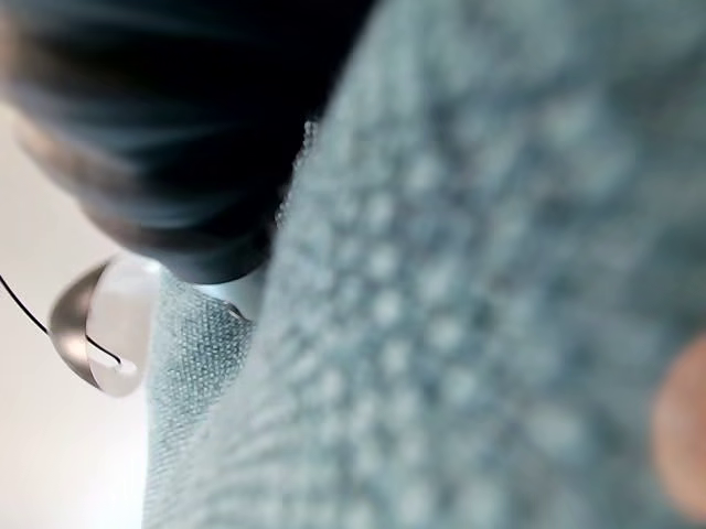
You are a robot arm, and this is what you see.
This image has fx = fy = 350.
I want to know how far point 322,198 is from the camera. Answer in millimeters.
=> Its depth is about 66 millimeters.
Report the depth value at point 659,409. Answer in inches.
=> Looks like 1.8 inches.
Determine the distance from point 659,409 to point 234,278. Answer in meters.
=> They're about 0.079 meters apart.
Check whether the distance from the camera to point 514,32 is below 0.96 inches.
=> no
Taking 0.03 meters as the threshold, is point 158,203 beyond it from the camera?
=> yes
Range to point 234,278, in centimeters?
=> About 8.3 centimeters from the camera.
